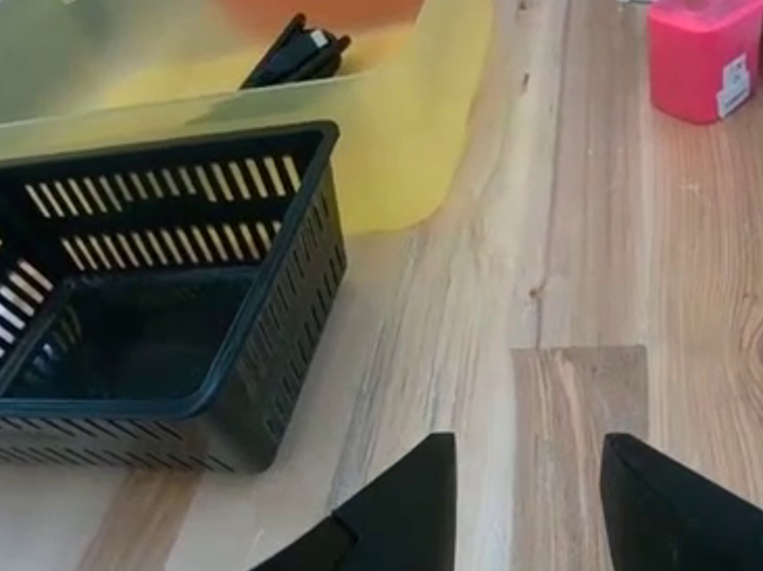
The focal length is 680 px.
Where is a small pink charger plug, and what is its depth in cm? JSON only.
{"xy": [705, 26], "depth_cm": 22.9}
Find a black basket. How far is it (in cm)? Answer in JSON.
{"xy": [80, 328], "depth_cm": 26.0}
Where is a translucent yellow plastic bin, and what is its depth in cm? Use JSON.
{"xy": [103, 61], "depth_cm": 39.6}
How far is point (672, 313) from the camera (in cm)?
20.5
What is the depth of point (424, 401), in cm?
20.4
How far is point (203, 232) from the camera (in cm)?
24.6
